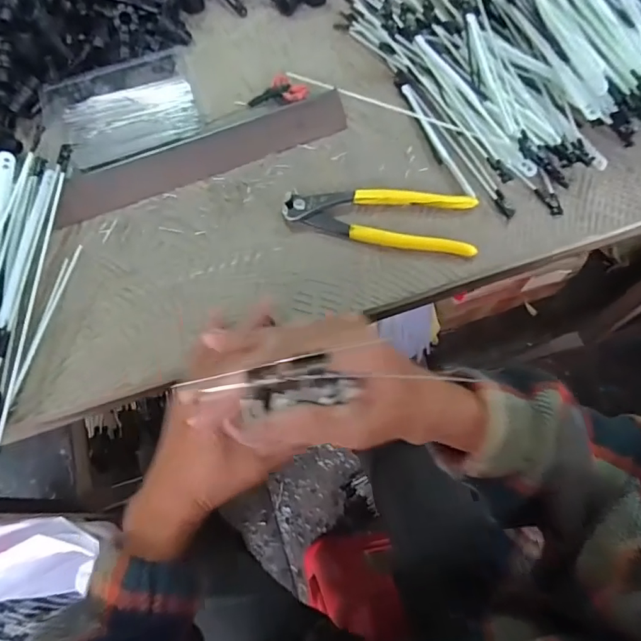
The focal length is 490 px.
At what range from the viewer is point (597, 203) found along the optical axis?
0.436 metres

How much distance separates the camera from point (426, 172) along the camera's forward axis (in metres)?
0.449

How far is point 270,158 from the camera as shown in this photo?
0.463m

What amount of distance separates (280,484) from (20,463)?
0.619 m

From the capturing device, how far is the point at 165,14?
1.647 feet

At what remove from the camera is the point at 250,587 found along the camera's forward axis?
1.733 feet

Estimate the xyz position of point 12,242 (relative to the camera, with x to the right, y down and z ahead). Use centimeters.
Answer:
(-24.8, -6.3, 39.5)

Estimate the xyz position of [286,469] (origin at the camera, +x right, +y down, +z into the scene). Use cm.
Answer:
(-7.8, 34.5, 113.5)

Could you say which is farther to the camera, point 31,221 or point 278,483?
point 278,483

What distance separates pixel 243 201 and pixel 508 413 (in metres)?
0.291

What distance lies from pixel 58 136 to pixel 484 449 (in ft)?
1.557

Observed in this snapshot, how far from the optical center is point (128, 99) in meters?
0.494

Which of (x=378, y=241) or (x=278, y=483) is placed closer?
(x=378, y=241)

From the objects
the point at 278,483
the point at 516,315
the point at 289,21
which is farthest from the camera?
the point at 516,315

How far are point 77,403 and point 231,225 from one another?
193 mm

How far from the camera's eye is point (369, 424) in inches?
9.35

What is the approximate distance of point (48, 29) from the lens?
46.0 cm

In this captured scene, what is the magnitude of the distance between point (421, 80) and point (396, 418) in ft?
1.203

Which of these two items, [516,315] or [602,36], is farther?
[516,315]

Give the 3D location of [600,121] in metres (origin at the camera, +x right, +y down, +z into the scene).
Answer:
(0.249, -0.177, 0.435)

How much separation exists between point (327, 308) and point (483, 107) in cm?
23.5

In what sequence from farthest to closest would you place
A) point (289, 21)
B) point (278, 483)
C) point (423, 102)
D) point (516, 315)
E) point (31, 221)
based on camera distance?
point (516, 315)
point (278, 483)
point (289, 21)
point (423, 102)
point (31, 221)

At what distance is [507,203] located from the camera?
43.2cm
